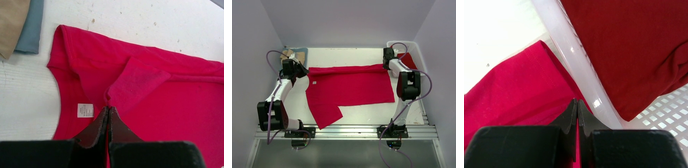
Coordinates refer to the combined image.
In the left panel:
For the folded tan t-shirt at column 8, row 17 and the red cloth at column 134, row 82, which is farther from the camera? the red cloth
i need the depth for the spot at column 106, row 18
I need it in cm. 30.4 centimeters
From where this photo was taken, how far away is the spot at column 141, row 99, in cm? 28.7 centimeters
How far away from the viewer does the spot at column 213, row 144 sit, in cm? 44.9 centimeters
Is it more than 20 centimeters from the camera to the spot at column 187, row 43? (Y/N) Y
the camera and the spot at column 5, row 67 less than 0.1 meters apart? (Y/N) N
